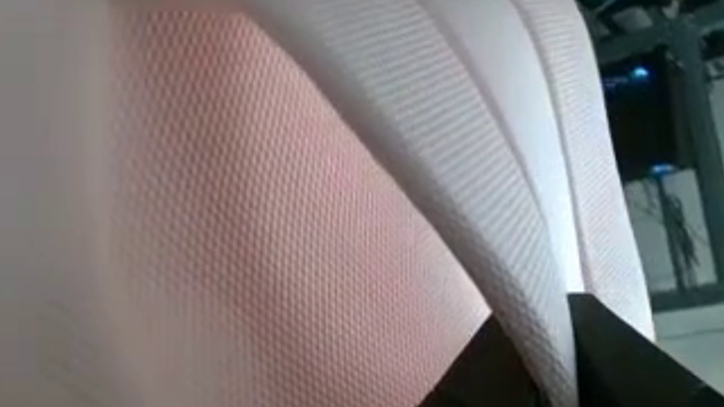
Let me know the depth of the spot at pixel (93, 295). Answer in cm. 16.2 cm
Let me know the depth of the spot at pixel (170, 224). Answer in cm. 15.9 cm
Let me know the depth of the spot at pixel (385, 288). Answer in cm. 15.5 cm
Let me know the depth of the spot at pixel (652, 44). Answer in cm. 285.6 cm
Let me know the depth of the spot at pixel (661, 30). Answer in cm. 287.1 cm
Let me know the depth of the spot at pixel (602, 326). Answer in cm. 8.9 cm
